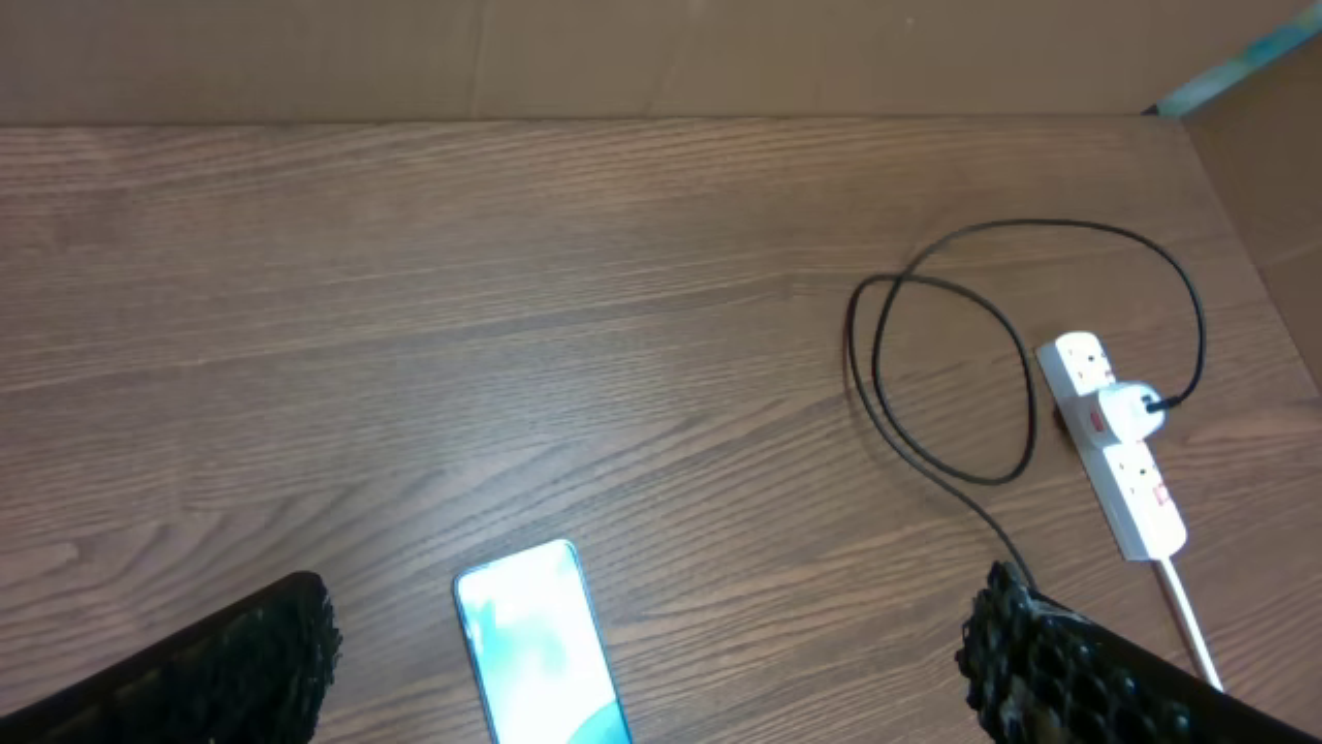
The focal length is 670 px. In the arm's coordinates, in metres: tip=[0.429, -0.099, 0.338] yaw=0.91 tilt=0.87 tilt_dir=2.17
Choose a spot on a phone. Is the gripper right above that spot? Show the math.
Phone: pixel (521, 596)
Where the gripper would land: (461, 617)
Offset right in the picture ≈ 0.034 m
Offset up in the picture ≈ 0.013 m
Picture right, in the arm's axes = (cos(yaw), sin(yaw)) = (cos(0.91), sin(0.91)) = (0.614, 0.790)
Picture up, in the arm's axes = (-sin(yaw), cos(yaw)) = (-0.790, 0.614)
Move = offset right × picture right + offset up × picture up = 0.034 × (0.614, 0.790) + 0.013 × (-0.790, 0.614) = (0.011, 0.035) m
Target = tip + move = (0.429, -0.099) + (0.011, 0.035) = (0.440, -0.064) m
Distance to move = √(0.011² + 0.035²) = 0.037 m
Lined up (within 0.02 m)? 0.037 ≥ 0.02, so no
